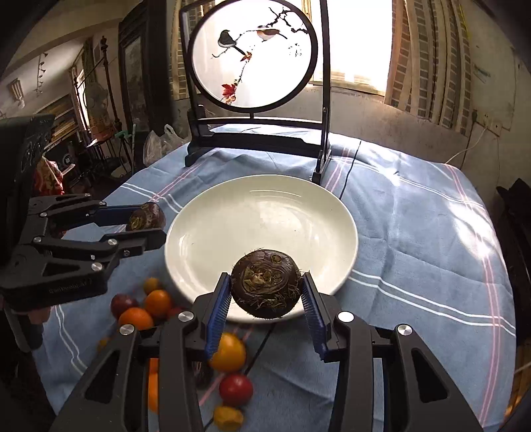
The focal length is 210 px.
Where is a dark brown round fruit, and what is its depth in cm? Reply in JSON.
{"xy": [266, 278], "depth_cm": 10.9}
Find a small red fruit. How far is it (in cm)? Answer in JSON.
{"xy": [235, 387], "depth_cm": 13.2}
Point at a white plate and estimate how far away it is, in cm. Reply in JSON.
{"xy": [292, 216], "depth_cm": 31.2}
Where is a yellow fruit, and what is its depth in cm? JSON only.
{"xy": [229, 357], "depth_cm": 15.1}
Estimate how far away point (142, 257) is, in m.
0.272
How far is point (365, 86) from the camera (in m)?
0.736
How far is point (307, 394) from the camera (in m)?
0.138
